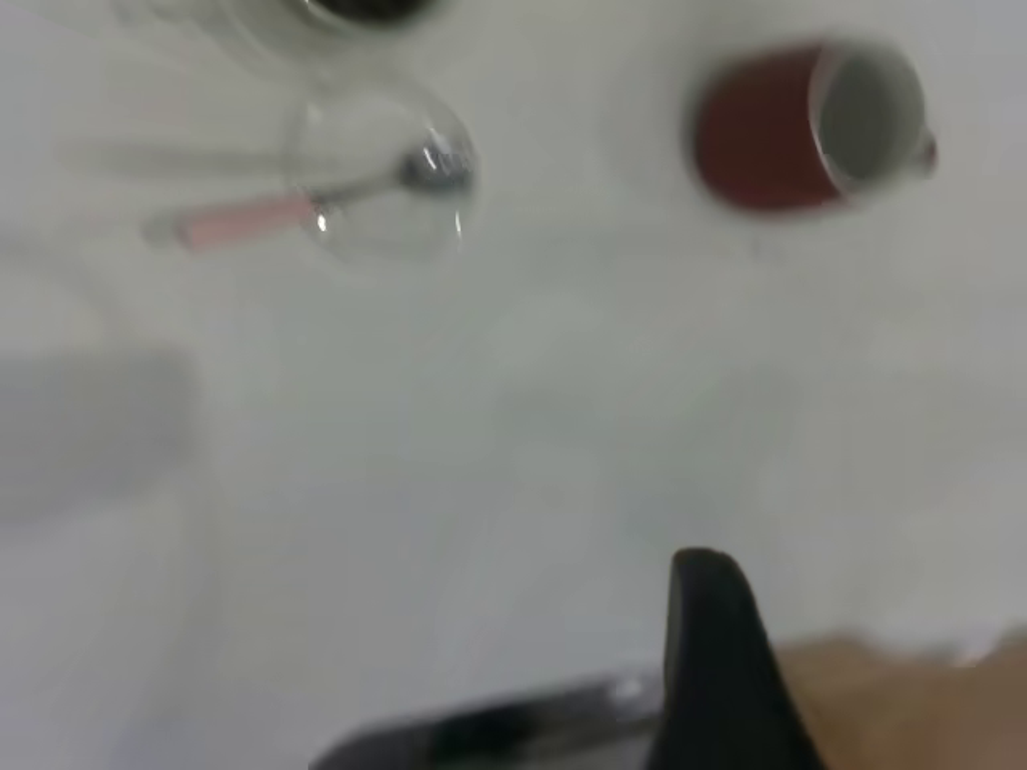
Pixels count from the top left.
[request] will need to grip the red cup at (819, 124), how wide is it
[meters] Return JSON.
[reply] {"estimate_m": 0.077}
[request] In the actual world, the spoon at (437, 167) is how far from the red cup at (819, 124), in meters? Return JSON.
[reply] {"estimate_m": 0.179}
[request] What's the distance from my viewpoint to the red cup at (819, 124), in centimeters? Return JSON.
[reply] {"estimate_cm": 46.0}
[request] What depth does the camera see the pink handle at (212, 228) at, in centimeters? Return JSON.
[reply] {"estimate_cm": 42.5}
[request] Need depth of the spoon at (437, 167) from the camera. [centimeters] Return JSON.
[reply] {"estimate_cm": 47.0}
